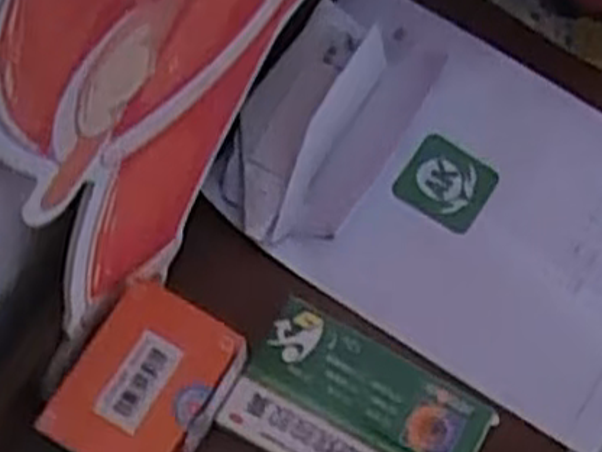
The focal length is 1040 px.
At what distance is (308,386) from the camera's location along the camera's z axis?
0.602 metres

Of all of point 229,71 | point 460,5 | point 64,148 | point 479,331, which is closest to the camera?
point 64,148

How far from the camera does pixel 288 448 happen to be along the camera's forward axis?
1.947 ft

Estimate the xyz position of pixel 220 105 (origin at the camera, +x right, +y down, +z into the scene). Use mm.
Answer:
(-41, -62, 538)

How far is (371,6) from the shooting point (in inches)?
27.06

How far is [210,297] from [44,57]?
10.44 inches

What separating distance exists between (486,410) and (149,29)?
0.986 ft

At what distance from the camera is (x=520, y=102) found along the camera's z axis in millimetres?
673

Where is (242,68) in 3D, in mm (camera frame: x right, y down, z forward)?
(-30, -81, 534)

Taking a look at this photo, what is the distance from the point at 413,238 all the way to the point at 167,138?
19.3cm

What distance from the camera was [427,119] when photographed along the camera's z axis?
0.663 metres

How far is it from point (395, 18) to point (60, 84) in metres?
0.333

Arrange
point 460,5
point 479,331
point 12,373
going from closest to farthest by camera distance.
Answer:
point 12,373 → point 479,331 → point 460,5

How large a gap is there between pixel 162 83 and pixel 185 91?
0.020 meters

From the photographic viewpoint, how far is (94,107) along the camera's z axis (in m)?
0.454

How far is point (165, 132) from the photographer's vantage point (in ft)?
1.684

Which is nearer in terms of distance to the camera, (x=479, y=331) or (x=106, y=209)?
(x=106, y=209)

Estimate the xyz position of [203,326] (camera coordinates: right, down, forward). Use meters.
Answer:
(-0.052, 0.054, 0.563)

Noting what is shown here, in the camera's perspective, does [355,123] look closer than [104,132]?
No

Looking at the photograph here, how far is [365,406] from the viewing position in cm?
59.8

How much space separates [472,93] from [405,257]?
0.395ft

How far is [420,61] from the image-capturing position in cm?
67.7

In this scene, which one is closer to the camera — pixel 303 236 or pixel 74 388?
pixel 74 388
